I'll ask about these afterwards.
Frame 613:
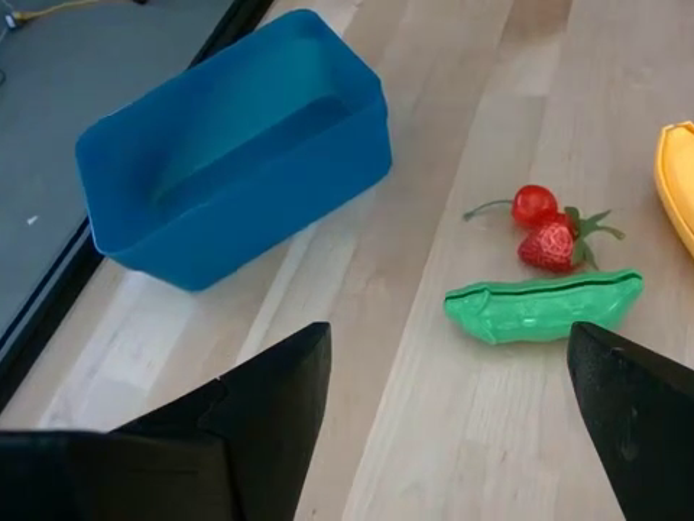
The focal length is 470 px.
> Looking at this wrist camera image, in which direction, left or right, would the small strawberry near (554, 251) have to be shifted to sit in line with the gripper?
Left
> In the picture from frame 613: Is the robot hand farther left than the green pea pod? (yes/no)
Yes
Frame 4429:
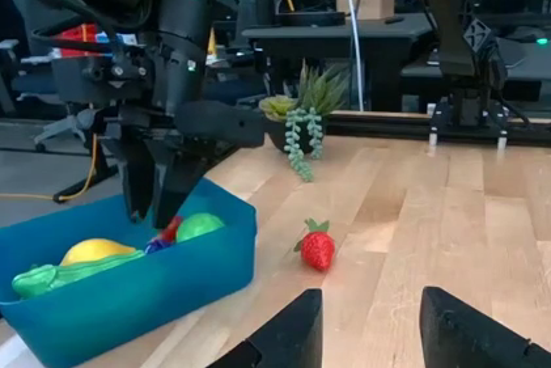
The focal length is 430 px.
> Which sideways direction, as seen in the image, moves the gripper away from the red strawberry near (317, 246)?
Right
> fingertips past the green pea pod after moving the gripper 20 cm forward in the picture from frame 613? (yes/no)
Yes
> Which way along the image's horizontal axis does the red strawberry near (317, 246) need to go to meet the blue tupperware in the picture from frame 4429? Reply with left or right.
Left
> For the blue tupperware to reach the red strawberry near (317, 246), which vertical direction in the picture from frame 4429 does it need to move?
Up
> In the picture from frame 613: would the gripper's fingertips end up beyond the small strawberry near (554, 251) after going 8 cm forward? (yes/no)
No
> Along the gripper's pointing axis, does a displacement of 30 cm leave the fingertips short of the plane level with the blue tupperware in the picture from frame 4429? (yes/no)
No
